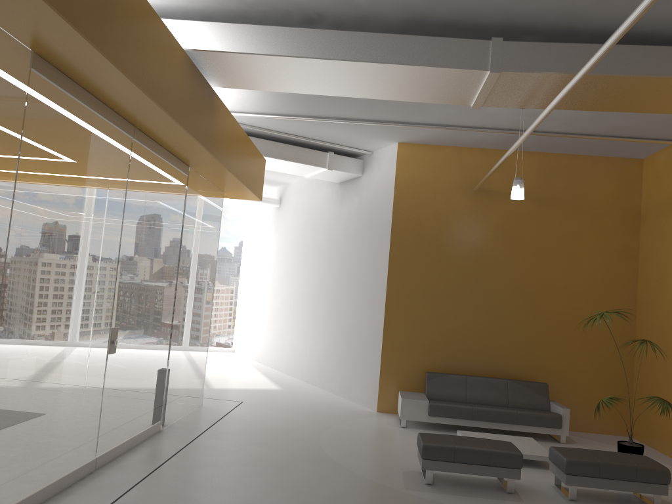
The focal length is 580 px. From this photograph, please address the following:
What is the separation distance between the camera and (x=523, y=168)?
9.69 metres

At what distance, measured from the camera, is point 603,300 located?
9429 millimetres

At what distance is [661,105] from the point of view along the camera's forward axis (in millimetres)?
6040

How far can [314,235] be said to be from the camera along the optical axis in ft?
41.2

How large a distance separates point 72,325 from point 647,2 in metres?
4.79

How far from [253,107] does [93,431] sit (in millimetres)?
5145

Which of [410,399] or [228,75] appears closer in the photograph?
[228,75]

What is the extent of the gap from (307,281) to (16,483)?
8.64 metres

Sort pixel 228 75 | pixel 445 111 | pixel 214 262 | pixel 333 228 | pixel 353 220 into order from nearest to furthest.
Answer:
pixel 228 75 < pixel 445 111 < pixel 214 262 < pixel 353 220 < pixel 333 228

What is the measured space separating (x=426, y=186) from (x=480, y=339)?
2.68 m

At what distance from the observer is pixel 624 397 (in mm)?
9283

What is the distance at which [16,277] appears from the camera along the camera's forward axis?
4.00 meters

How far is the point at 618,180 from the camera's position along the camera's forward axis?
9.58 m

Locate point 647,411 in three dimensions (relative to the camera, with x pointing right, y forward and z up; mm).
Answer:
(4693, 8770, -2408)

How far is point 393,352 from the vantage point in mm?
9562

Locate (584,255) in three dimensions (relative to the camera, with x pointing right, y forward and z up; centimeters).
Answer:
(406, 951, -6)

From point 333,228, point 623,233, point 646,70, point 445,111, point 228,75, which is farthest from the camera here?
point 333,228

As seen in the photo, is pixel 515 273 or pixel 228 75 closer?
pixel 228 75

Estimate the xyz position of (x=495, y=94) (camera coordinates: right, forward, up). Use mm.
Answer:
(1650, 6011, 1623)

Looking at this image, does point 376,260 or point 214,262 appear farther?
point 376,260

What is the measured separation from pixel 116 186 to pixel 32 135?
1369mm

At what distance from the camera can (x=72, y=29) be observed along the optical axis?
3.57 metres

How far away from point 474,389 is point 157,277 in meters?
5.14
